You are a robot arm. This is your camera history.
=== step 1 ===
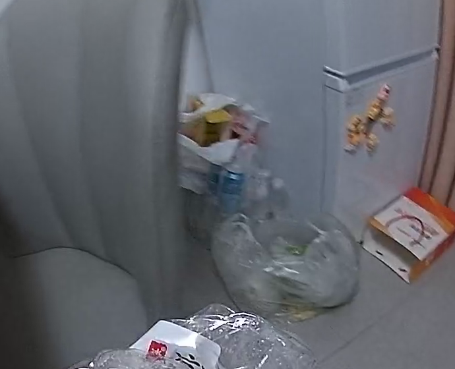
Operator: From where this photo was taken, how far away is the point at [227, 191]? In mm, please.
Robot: 1029
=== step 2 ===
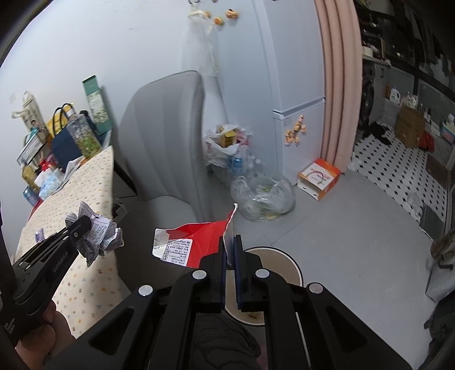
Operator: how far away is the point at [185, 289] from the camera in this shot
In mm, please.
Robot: 64
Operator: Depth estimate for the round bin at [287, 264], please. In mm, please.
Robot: 482
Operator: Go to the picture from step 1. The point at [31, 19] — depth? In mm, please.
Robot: 550
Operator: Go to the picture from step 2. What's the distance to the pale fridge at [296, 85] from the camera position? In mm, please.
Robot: 681
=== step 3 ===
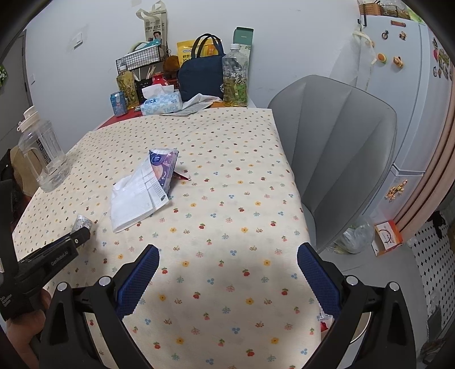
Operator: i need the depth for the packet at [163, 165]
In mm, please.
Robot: 241
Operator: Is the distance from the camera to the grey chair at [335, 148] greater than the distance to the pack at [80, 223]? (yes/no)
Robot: Yes
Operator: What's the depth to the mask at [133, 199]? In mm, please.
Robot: 222
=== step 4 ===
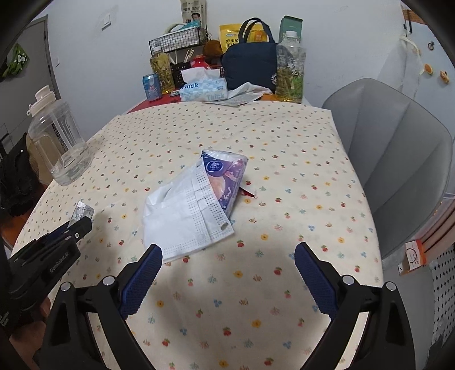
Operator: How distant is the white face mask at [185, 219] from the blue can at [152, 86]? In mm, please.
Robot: 610
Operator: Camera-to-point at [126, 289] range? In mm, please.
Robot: 62
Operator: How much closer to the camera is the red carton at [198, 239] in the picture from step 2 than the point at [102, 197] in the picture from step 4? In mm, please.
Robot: 74
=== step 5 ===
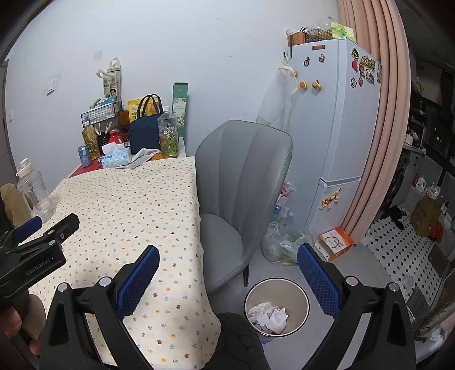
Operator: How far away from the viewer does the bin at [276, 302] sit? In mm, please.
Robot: 671
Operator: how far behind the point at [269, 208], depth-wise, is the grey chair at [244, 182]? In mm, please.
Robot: 170
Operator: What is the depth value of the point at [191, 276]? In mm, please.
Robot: 292
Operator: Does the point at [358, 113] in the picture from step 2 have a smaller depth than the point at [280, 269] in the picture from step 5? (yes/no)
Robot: Yes
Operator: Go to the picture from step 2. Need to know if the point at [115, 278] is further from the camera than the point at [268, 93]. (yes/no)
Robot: No
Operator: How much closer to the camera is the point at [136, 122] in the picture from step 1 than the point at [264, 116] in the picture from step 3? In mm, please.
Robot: 109
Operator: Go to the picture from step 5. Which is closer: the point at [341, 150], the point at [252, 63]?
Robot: point at [341, 150]
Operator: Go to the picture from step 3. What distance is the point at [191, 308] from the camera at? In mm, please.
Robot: 138
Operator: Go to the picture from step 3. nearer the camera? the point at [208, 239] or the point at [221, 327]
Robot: point at [221, 327]
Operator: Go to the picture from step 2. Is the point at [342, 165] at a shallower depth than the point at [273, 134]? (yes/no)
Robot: No
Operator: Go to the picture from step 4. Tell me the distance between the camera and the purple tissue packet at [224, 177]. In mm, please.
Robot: 174
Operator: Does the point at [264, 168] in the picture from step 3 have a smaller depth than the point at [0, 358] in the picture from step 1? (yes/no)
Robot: Yes
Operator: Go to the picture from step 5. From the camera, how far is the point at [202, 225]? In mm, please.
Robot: 821
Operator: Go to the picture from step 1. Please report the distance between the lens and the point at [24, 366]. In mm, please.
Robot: 494
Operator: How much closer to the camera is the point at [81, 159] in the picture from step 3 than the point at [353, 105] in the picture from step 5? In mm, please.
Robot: 290
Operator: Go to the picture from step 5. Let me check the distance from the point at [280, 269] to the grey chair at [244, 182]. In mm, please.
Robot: 723
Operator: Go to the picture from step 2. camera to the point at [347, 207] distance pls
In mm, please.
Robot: 954
